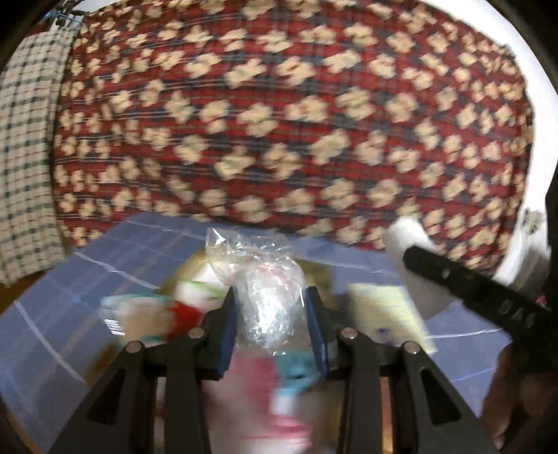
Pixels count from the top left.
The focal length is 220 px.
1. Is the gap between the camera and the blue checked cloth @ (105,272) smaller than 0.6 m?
yes
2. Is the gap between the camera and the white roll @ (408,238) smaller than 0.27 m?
yes
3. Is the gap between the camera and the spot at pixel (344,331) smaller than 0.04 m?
no
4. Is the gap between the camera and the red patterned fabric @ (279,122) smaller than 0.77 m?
yes
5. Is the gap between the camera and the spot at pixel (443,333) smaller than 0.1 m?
no
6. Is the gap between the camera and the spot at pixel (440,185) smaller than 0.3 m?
no
